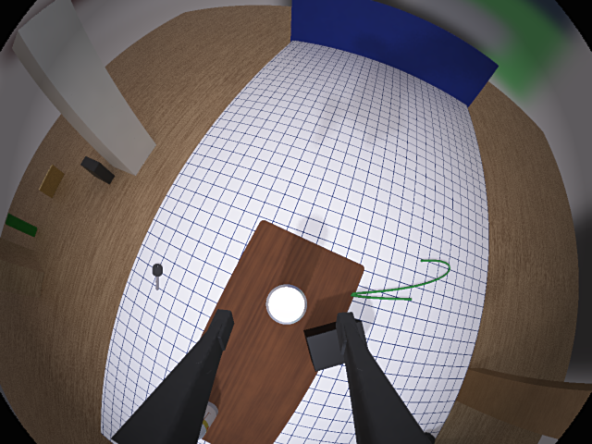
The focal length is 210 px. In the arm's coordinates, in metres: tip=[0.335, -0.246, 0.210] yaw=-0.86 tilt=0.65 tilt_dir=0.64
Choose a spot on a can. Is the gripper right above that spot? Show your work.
Can: at (286, 304)
Going straight down, the gripper lands at: (285, 307)
Error right in the image: about 0.000 m
Error up in the image: about 0.004 m
Image right, in the arm's axes = (cos(yaw), sin(yaw)) = (cos(-0.86), sin(-0.86)) = (0.652, -0.758)
Image up, in the arm's axes = (-sin(yaw), cos(yaw)) = (0.758, 0.652)
Move = error right * image right + error up * image up = 0.000 * (0.652, -0.758) + 0.004 * (0.758, 0.652) = (0.003, 0.003) m
New position = tip + move = (0.335, -0.246) + (0.003, 0.003) = (0.338, -0.243) m
Length of the move = sqrt(0.003^2 + 0.003^2) = 0.004 m
Lined up (within 0.02 m)? 0.004 < 0.02, so yes
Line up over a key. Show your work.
Key: at (157, 273)
Going straight down, the gripper lands at: (285, 307)
Error right in the image: about -0.279 m
Error up in the image: about 0.038 m
Image right, in the arm's axes = (cos(yaw), sin(yaw)) = (cos(-0.86), sin(-0.86)) = (0.652, -0.758)
Image up, in the arm's axes = (-sin(yaw), cos(yaw)) = (0.758, 0.652)
Move = error right * image right + error up * image up = -0.279 * (0.652, -0.758) + 0.038 * (0.758, 0.652) = (-0.153, 0.236) m
New position = tip + move = (0.335, -0.246) + (-0.153, 0.236) = (0.182, -0.010) m
Length of the move = sqrt((-0.153)^2 + 0.236^2) = 0.281 m
Already lined up (within 0.02 m)? 0.281 >= 0.02, so no
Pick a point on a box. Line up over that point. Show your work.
Box: at (326, 345)
Going straight down, the gripper lands at: (285, 307)
Error right in the image: about 0.065 m
Error up in the image: about -0.069 m
Image right, in the arm's axes = (cos(yaw), sin(yaw)) = (cos(-0.86), sin(-0.86)) = (0.652, -0.758)
Image up, in the arm's axes = (-sin(yaw), cos(yaw)) = (0.758, 0.652)
Move = error right * image right + error up * image up = 0.065 * (0.652, -0.758) + (-0.069) * (0.758, 0.652) = (-0.010, -0.094) m
New position = tip + move = (0.335, -0.246) + (-0.010, -0.094) = (0.325, -0.340) m
Length of the move = sqrt((-0.010)^2 + (-0.094)^2) = 0.095 m
Already lined up (within 0.02 m)? 0.095 >= 0.02, so no
